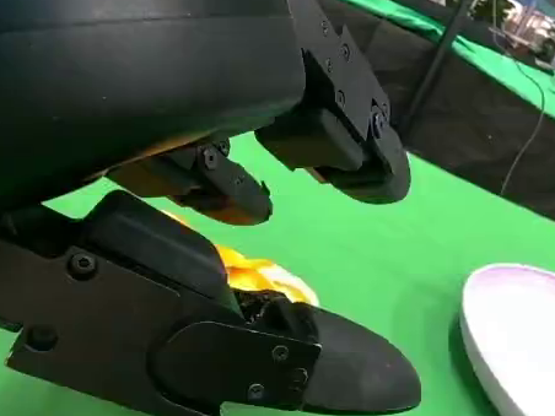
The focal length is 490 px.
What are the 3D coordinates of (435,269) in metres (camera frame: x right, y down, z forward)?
(0.115, 0.045, 0.343)

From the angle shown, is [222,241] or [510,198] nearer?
[222,241]

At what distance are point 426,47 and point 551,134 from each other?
300 mm

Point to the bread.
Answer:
[253, 275]

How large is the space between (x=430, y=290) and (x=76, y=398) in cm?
22.5

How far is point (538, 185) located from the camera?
0.963 metres

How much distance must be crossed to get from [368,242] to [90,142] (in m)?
0.300

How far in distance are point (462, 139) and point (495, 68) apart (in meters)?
0.150

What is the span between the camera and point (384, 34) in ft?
3.168

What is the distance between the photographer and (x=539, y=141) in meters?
0.930

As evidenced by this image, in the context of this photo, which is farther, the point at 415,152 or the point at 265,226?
the point at 415,152

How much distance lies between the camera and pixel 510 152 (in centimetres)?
95.8

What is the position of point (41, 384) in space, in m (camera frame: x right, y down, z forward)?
(-0.084, 0.063, 0.174)

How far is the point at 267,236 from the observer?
31.1cm

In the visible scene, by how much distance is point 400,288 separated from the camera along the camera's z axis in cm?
30.6

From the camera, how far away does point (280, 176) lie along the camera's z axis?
1.305 feet

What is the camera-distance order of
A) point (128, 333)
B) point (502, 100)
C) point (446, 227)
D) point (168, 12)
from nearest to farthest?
point (168, 12) < point (128, 333) < point (446, 227) < point (502, 100)

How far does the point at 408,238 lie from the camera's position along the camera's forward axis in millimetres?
374
